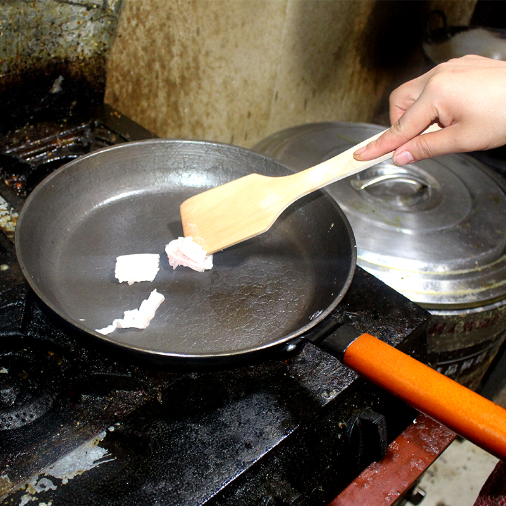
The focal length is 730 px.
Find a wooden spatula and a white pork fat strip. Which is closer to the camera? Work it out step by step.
Wooden spatula: at (261, 200), depth ~ 67.7 cm
White pork fat strip: at (136, 315), depth ~ 61.1 cm
Comparison: 61.1 < 67.7
Answer: white pork fat strip
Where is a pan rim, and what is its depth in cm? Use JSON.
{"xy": [169, 353], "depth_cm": 52.6}
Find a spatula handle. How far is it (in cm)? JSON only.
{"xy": [341, 166], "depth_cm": 66.3}
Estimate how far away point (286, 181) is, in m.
0.68
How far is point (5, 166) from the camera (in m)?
0.78
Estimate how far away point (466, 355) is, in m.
0.85
